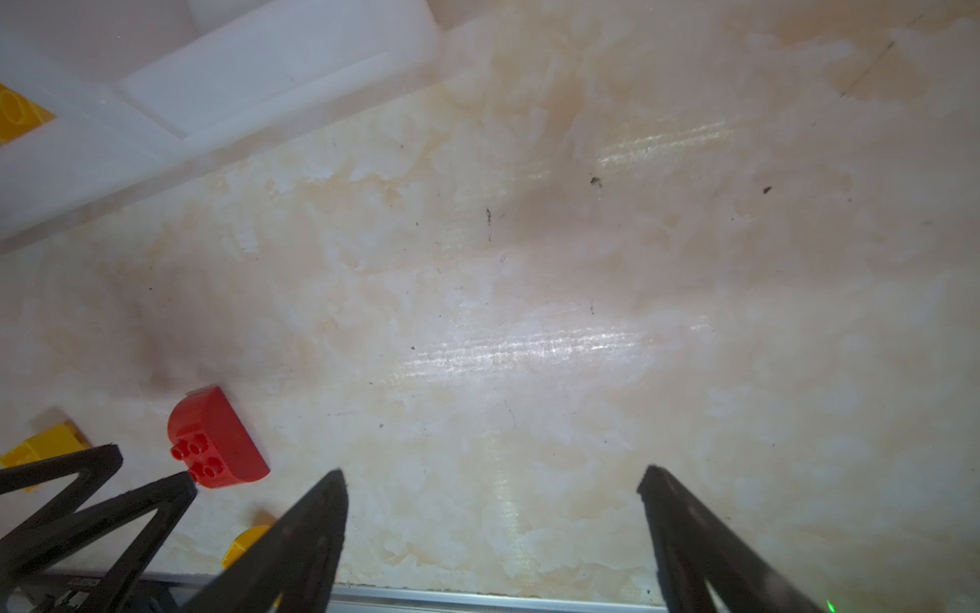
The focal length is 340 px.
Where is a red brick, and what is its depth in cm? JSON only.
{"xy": [215, 446], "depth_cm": 20.5}
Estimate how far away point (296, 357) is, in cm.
19.5
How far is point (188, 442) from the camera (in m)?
0.207
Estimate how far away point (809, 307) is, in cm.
13.4
